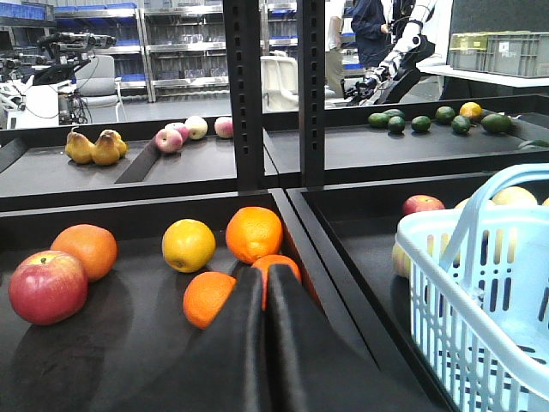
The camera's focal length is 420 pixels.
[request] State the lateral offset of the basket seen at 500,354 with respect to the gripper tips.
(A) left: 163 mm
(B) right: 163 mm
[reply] (B)
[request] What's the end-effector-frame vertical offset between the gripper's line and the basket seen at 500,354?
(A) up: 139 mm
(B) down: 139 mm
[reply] (B)
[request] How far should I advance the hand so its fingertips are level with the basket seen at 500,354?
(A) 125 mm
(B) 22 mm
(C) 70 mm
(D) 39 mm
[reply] (A)
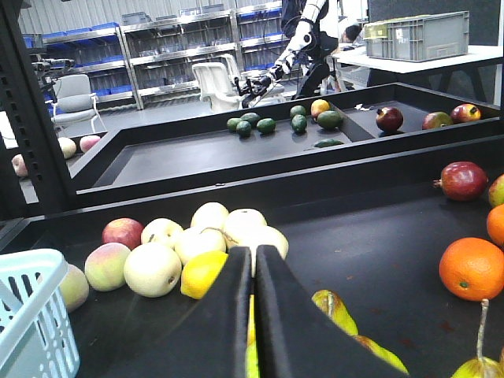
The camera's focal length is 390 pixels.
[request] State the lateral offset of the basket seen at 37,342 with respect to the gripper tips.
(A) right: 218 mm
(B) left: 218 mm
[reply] (B)
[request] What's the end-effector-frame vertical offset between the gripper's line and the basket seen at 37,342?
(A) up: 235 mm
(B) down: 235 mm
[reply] (B)
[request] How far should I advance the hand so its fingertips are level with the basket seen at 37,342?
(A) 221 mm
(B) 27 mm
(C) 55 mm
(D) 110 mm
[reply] (A)
